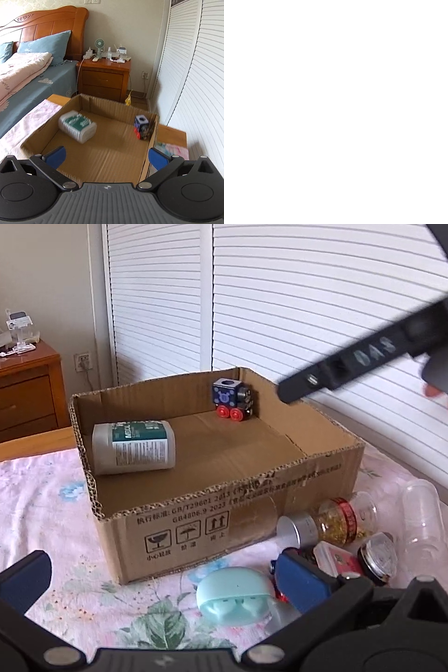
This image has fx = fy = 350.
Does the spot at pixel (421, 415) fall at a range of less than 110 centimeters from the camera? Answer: yes
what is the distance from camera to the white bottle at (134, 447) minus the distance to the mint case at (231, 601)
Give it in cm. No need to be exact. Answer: ~10 centimeters
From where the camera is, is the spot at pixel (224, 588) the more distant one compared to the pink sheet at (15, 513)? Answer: no
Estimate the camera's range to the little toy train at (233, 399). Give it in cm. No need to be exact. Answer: ~47 centimeters
